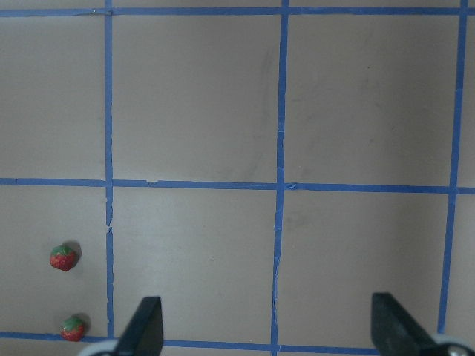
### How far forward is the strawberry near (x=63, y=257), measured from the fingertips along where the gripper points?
0.306 m

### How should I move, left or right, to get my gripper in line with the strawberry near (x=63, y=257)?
left

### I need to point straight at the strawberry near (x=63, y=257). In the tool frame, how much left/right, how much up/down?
left by 0.258 m, down by 0.084 m

